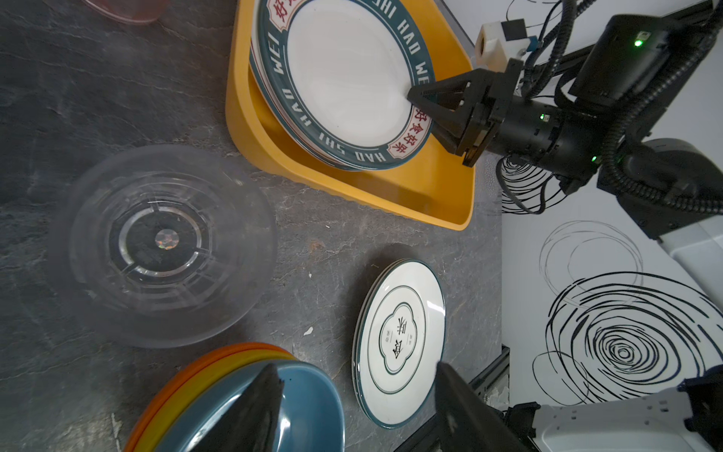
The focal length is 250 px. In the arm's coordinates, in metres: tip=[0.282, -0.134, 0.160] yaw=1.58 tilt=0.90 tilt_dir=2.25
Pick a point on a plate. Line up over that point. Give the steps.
Plate: at (345, 57)
Spot straight below the gripper: (220, 303)
Offset right in the image ≈ 0.101 m
Offset up in the image ≈ 0.222 m
Image right, in the arm's axes = (cos(yaw), sin(yaw)) = (cos(1.58), sin(1.58)) = (-0.009, 1.000)
Image up, in the arm's axes = (-sin(yaw), cos(yaw)) = (-1.000, -0.009)
Move = offset right * image right + offset up * image up = 0.101 * (-0.009, 1.000) + 0.222 * (-1.000, -0.009) = (-0.223, 0.099) m
Target = tip + move = (0.282, -0.134) + (-0.223, 0.099) = (0.059, -0.035) m
Distance to move = sqrt((-0.223)^2 + 0.099^2) = 0.244 m
Lined up before the move (within 0.02 m)? 0.244 >= 0.02, so no
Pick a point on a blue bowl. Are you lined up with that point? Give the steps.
Blue bowl: at (310, 429)
Spot straight below the gripper: (220, 303)
Offset right in the image ≈ 0.039 m
Offset up in the image ≈ -0.079 m
Image right, in the arm's axes = (cos(yaw), sin(yaw)) = (cos(1.58), sin(1.58)) = (-0.009, 1.000)
Image up, in the arm's axes = (-sin(yaw), cos(yaw)) = (-1.000, -0.009)
Move = offset right * image right + offset up * image up = 0.039 * (-0.009, 1.000) + (-0.079) * (-1.000, -0.009) = (0.079, 0.040) m
Target = tip + move = (0.282, -0.134) + (0.079, 0.040) = (0.361, -0.094) m
Distance to move = sqrt(0.079^2 + 0.040^2) = 0.089 m
Lined up (within 0.02 m)? 0.089 >= 0.02, so no
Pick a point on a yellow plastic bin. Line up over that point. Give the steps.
Yellow plastic bin: at (425, 190)
Spot straight below the gripper: (220, 303)
Offset right in the image ≈ 0.305 m
Offset up in the image ≈ 0.124 m
Image right, in the arm's axes = (cos(yaw), sin(yaw)) = (cos(1.58), sin(1.58)) = (-0.009, 1.000)
Image up, in the arm's axes = (-sin(yaw), cos(yaw)) = (-1.000, -0.009)
Move = offset right * image right + offset up * image up = 0.305 * (-0.009, 1.000) + 0.124 * (-1.000, -0.009) = (-0.127, 0.304) m
Target = tip + move = (0.282, -0.134) + (-0.127, 0.304) = (0.155, 0.170) m
Distance to move = sqrt((-0.127)^2 + 0.304^2) = 0.329 m
Lined up before the move (within 0.02 m)? 0.329 >= 0.02, so no
